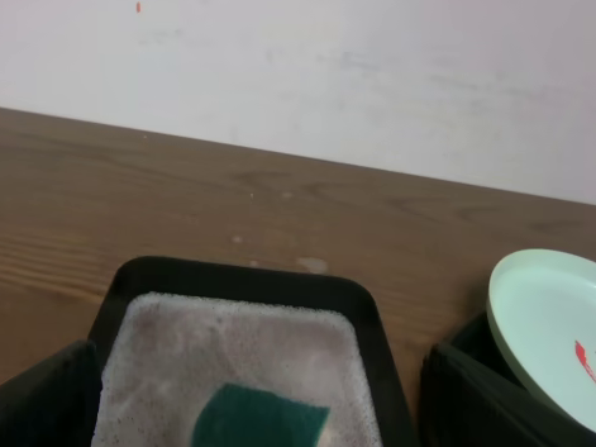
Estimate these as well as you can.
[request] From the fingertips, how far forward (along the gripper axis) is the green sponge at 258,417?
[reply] 0.082 metres
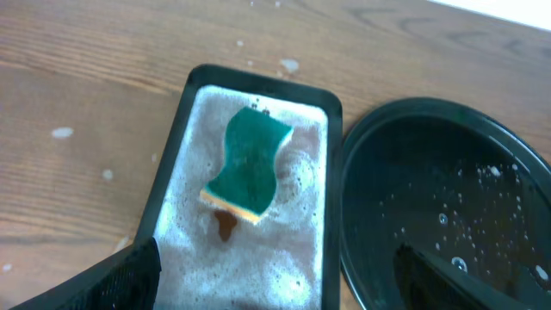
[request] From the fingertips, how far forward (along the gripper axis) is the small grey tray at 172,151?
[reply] 0.207 metres
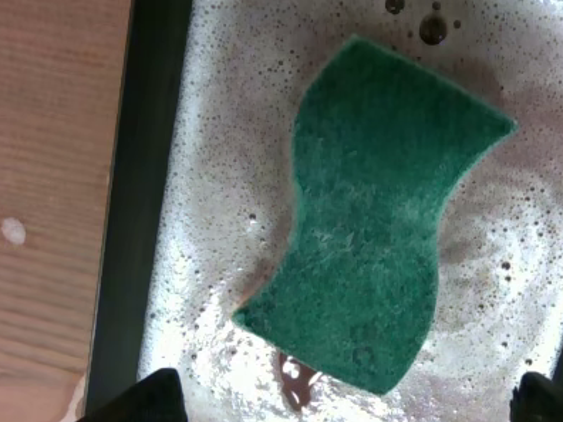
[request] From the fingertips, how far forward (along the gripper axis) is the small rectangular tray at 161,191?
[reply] 0.101 metres
